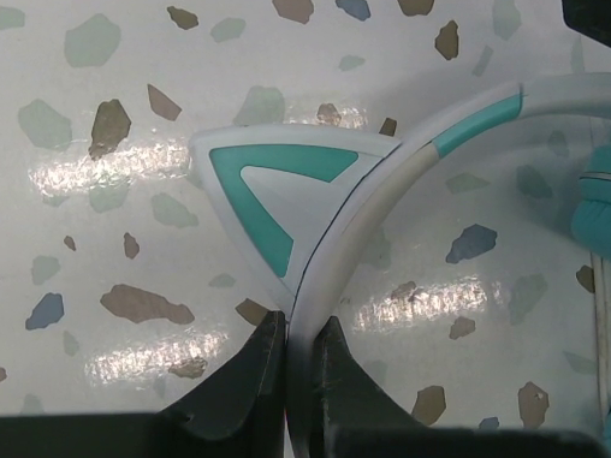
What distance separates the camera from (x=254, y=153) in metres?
0.118

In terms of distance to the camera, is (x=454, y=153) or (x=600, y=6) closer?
(x=600, y=6)

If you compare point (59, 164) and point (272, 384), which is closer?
point (272, 384)

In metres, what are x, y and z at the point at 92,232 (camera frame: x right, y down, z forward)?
(-0.071, 0.001, 0.160)

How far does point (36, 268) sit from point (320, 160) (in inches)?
4.25

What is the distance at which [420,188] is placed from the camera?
161mm

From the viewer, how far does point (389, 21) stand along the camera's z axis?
15.7 centimetres

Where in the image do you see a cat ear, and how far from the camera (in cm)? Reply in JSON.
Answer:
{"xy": [261, 178], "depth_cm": 11.9}

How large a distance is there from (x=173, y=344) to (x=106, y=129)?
0.076 m

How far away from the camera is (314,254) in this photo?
0.119 metres

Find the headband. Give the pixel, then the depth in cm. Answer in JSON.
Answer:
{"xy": [417, 160], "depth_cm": 11.2}

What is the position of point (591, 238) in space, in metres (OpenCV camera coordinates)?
(0.081, 0.003, 0.128)

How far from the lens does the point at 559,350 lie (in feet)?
0.544

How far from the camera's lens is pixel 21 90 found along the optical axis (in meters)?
0.157

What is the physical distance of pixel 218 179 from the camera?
119 mm

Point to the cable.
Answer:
[601,316]

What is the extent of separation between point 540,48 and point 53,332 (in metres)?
0.193

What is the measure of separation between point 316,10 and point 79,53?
0.256ft

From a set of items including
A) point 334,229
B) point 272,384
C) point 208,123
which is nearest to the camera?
point 272,384

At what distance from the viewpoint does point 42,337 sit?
0.162 metres
